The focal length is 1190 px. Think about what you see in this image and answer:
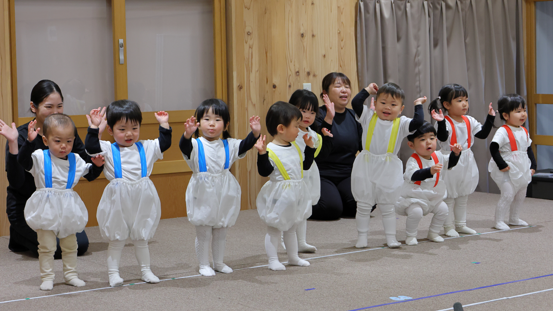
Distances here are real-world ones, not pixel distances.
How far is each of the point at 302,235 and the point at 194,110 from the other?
9.65 feet

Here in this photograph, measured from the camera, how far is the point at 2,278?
19.5 feet

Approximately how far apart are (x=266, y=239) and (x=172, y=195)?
3368mm

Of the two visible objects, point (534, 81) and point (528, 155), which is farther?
point (534, 81)

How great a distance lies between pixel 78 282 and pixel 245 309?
1090 mm

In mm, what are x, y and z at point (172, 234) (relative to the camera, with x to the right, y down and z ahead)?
(-701, 530, 8031)

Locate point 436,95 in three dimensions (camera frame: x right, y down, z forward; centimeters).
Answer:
(148, -56, 1102)

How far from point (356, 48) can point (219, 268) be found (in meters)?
4.92

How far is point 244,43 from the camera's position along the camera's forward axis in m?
9.70

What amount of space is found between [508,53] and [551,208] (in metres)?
2.53

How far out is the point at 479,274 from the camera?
572cm

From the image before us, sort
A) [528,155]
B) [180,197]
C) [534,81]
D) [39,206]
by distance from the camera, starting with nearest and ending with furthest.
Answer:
[39,206]
[528,155]
[180,197]
[534,81]

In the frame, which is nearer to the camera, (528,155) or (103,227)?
(103,227)

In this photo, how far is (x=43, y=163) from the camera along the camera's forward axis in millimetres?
5344

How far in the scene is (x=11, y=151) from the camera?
5277mm

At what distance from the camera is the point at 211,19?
968 centimetres

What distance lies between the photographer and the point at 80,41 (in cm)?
870

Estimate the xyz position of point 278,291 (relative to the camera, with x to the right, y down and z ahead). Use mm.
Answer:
(7, 602, 5266)

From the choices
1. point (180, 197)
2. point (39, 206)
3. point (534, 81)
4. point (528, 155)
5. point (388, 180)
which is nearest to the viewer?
point (39, 206)

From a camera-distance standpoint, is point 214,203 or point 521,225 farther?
point 521,225

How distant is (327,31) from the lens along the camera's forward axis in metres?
10.3

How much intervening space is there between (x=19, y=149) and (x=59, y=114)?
26 cm

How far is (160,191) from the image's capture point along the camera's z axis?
9.21 meters
